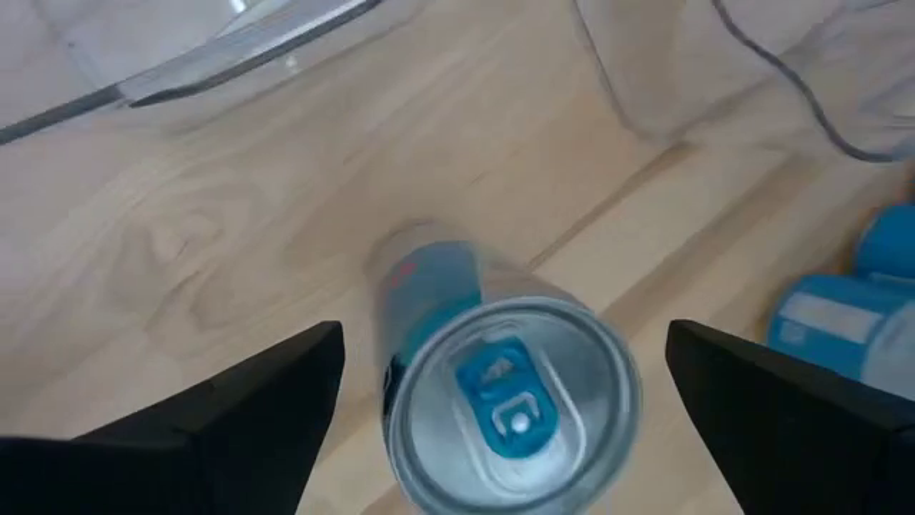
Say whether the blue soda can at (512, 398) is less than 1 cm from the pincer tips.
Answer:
no
